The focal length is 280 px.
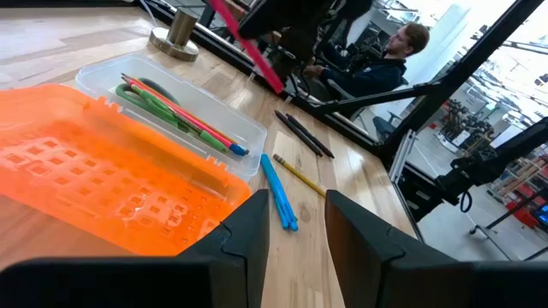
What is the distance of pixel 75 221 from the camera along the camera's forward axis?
0.182 m

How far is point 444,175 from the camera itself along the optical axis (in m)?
0.836

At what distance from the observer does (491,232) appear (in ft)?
10.822

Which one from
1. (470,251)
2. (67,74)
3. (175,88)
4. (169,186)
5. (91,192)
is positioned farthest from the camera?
(470,251)

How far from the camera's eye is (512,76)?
158.96 inches

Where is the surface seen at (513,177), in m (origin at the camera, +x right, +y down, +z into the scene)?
(3.277, 0.291, 3.783)

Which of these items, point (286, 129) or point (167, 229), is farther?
point (286, 129)

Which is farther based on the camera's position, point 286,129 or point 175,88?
point 286,129

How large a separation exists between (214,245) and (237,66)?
0.690 meters

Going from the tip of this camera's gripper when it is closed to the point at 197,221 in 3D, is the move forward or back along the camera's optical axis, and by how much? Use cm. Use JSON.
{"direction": "forward", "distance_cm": 14.8}

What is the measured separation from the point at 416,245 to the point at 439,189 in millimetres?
864

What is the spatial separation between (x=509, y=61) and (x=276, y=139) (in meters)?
5.180

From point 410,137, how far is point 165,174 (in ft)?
2.165

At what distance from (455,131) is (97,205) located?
203.60 inches

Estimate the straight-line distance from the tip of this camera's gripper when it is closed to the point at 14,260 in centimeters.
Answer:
18.9

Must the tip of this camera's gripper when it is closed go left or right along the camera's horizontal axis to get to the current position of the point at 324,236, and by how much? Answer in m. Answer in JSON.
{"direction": "right", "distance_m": 0.053}

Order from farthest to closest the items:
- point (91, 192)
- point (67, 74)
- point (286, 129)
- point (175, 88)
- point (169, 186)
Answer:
1. point (286, 129)
2. point (175, 88)
3. point (67, 74)
4. point (169, 186)
5. point (91, 192)

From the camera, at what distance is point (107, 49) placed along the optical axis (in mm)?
426

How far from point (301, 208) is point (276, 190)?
0.154 feet

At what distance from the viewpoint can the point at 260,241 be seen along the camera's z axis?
0.244 feet

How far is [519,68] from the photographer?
13.103 ft

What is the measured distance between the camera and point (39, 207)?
179mm

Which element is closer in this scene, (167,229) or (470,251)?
(167,229)

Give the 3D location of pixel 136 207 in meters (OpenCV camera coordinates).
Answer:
(-0.117, 0.043, 0.232)

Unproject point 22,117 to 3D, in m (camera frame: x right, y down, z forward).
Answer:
(-0.216, -0.033, 0.233)

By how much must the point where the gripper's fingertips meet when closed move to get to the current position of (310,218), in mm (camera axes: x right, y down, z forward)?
(37, 65, 267)

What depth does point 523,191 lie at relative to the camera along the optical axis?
140.72 inches
